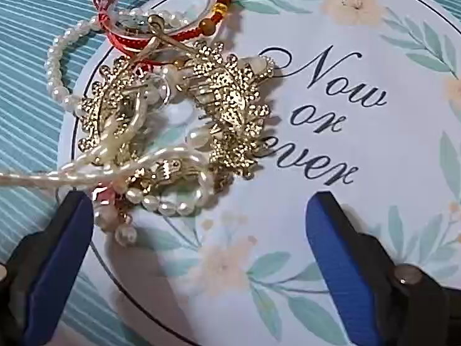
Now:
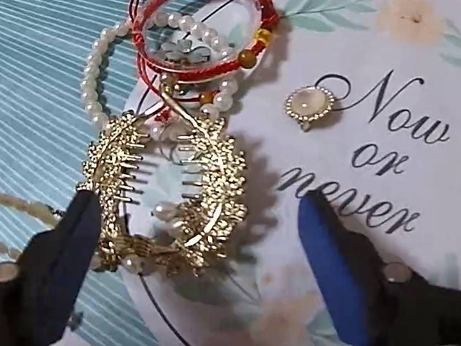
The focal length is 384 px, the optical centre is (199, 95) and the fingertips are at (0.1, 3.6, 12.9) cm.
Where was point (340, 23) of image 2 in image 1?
[286, 8]
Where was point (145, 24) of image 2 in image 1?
[109, 6]
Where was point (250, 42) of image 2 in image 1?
[208, 13]
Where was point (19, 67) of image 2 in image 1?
out of view
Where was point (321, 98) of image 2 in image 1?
[263, 64]
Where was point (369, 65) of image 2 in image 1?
[310, 41]
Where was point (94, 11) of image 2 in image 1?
out of view
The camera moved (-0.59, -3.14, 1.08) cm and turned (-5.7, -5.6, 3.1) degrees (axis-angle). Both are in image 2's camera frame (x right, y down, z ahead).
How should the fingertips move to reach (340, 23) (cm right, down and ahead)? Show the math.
In image 1: (286, 8)
Lens distortion: significant, but it mostly cancels in the depth
With the camera's turn undone = (286, 8) rotated by (5.7, 5.6, -3.1) degrees = (323, -42)
Parallax in y = -42 - 23 = -65 px
Pixels from centre = -42 - 95 = -137 px
Depth = (focal length * move down - pixels from centre * move ahead) / parallax = (384 * (-3.14) - (-137) * 1.08) / (-65) = (-1205.76 - (-147.96)) / (-65) = -1057.8 / (-65) = 16.3 cm
Right of the camera ≈ 6.4 cm
Down from the camera ≈ -3.3 cm
From the fingertips = (right, down, depth) - fingertips = (6.4, -3.3, 16.3) - (0.1, 3.6, 12.9) = (6.3, -6.9, 3.4) cm
If I closed now, would that point be between the fingertips? no
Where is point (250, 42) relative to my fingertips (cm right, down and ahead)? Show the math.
In image 1: (208, 13)
Lens distortion: small
With the camera's turn undone = (208, 13) rotated by (5.7, 5.6, -3.1) degrees = (241, -30)
Parallax in y = -30 - 42 = -72 px
Pixels from centre = -30 - 95 = -125 px
Depth = (focal length * move down - pixels from centre * move ahead) / parallax = (384 * (-3.14) - (-125) * 1.08) / (-72) = (-1205.76 - (-135)) / (-72) = -1070.76 / (-72) = 14.9 cm
Right of the camera = (x - centre x) * depth / focal length = (250 - 199) * 14.9 / 384 = 2.0 cm
Down from the camera = (y - centre y) * depth / focal length = (42 - 95) * 14.9 / 384 = -2.1 cm
From the fingertips = (right, down, depth) - fingertips = (2.0, -2.1, 14.9) - (0.1, 3.6, 12.9) = (1.9, -5.7, 2.0) cm
If I closed now, would that point be between the fingertips? no
